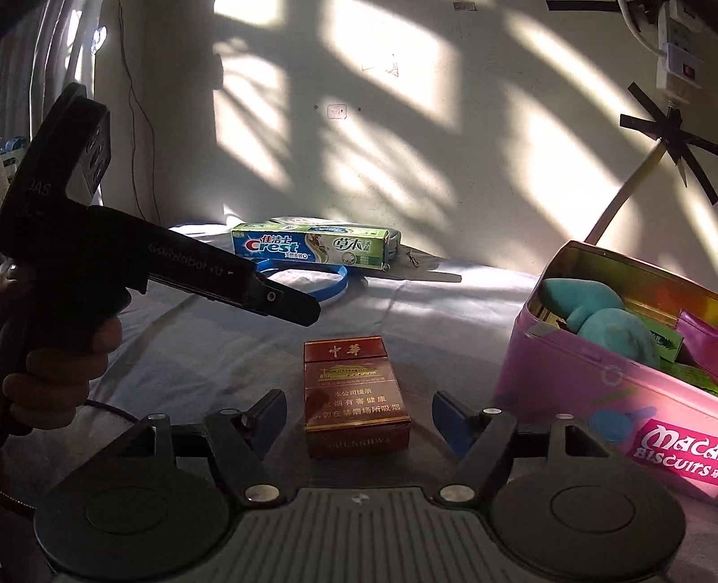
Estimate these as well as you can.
At which pixel can you see the red cigarette pack, and how far away, in inches? Don't guess: give 'N/A' if it isn't shown.
Answer: <357, 395>, 6.2 inches
Can you see the teal plush?
Answer: yes
Give me the range from the camera to the pink biscuit tin. Measure in inches. Don't guess: give 'N/A' if it isn't shown.
Answer: 5.6
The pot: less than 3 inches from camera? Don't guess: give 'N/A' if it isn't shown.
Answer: N/A
